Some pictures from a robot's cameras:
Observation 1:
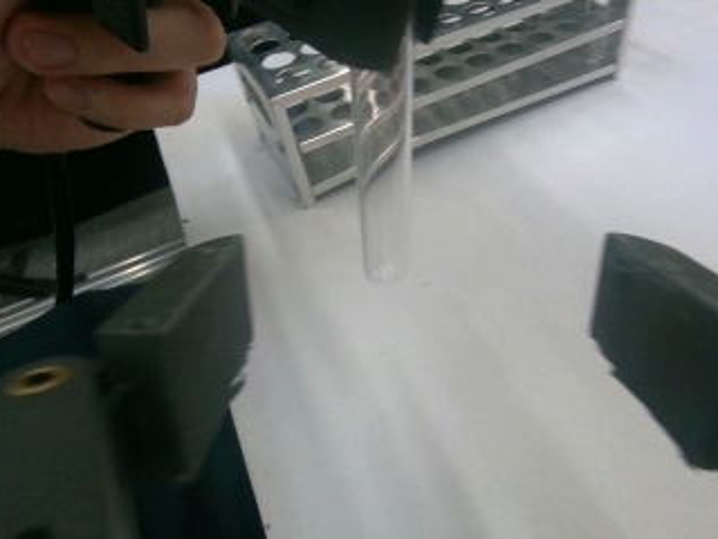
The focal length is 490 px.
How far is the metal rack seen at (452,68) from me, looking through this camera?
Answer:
Around 11.5 in
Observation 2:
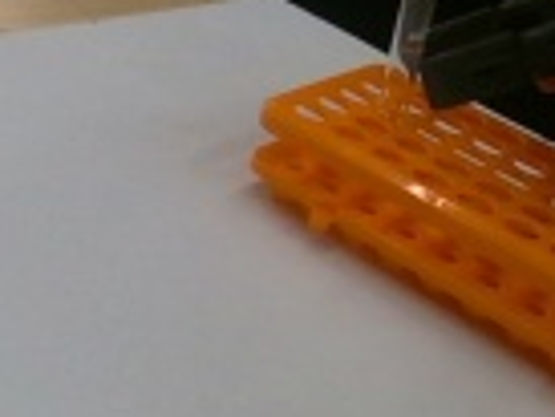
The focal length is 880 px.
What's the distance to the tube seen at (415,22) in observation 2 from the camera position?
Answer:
Around 17.2 in
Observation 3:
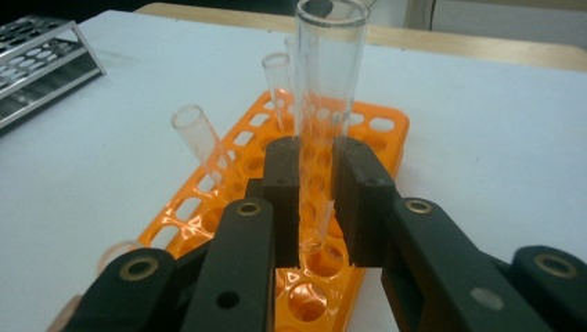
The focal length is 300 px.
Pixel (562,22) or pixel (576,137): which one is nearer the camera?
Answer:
Pixel (576,137)
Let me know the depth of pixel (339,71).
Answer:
Around 2.8 in
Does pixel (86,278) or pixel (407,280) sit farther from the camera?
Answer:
Pixel (86,278)
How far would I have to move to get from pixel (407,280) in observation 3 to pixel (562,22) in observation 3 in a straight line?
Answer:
Around 65.6 in
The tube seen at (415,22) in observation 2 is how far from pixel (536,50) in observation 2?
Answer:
Around 2.3 in
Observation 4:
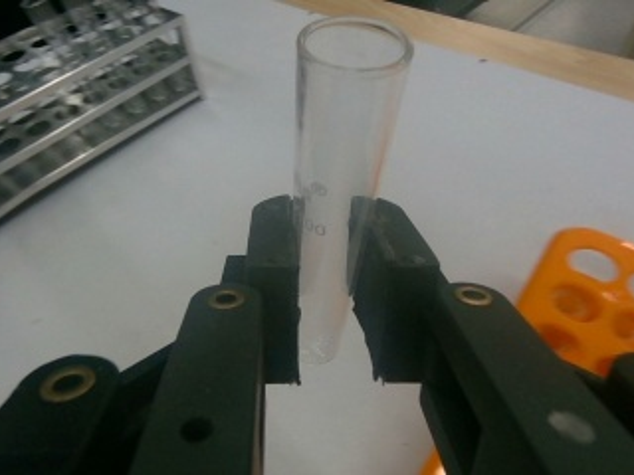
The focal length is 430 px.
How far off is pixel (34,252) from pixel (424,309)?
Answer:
Around 11.2 in
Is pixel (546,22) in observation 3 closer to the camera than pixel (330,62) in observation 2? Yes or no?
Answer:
No
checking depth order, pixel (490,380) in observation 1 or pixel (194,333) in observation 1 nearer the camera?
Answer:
Pixel (194,333) in observation 1
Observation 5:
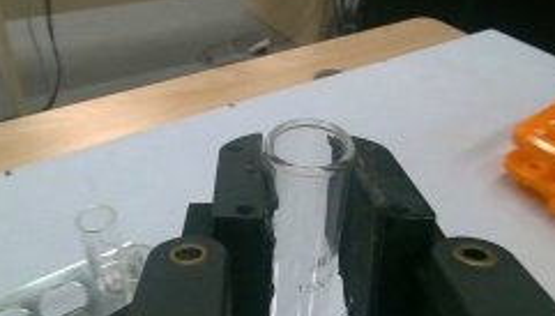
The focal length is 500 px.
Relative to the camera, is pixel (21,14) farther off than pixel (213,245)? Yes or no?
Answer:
Yes
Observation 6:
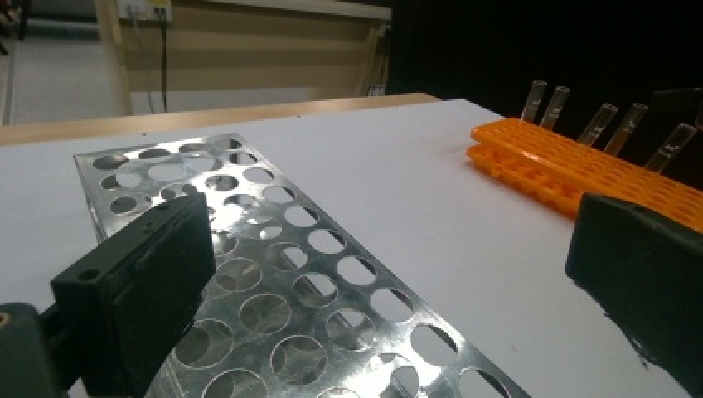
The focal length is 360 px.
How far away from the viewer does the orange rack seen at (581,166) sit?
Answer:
Around 15.9 in
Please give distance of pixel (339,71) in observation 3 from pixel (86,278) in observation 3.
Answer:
Around 9.3 in
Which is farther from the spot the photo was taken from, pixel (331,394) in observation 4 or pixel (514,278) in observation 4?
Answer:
Pixel (514,278) in observation 4
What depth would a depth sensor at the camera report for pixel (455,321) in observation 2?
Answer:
Around 16.2 in
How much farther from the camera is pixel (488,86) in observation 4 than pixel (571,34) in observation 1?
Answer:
2.1 in
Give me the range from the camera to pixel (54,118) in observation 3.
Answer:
Around 14.3 in
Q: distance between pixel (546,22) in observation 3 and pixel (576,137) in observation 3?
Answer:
Around 54.6 in
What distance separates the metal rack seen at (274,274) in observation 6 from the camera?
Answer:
Around 6.2 in
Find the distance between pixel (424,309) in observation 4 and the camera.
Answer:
Around 3.2 in
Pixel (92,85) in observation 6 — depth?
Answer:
Around 87.5 in
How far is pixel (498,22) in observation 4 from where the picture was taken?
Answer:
Around 72.9 in
